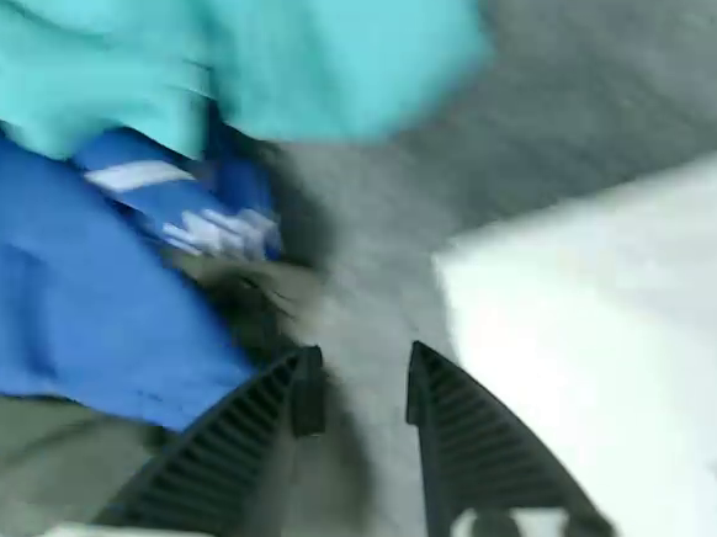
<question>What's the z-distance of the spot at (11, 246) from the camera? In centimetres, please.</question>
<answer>15.6</answer>
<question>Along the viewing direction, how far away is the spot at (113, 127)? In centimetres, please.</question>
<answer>16.3</answer>
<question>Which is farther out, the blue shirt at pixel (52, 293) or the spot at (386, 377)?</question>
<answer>spot at (386, 377)</answer>
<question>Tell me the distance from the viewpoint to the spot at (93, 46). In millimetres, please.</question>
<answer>154</answer>
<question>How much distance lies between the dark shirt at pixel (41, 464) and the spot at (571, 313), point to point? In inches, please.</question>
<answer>6.8</answer>
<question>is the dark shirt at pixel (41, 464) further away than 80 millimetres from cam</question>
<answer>yes</answer>
